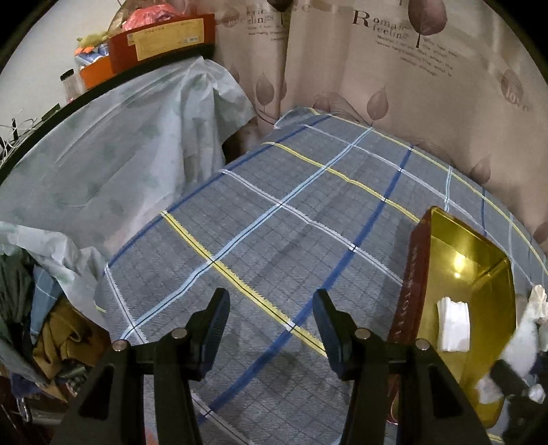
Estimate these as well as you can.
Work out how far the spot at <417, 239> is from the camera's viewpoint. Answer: Maybe 20.1 cm.
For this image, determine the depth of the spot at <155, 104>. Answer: It's roughly 46.2 cm from the lens.
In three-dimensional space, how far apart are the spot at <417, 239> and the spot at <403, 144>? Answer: Approximately 29.8 cm.
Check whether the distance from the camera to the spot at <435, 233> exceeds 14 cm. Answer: yes
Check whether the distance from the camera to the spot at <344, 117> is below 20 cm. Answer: no
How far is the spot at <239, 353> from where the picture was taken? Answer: I'd say 15.8 cm.
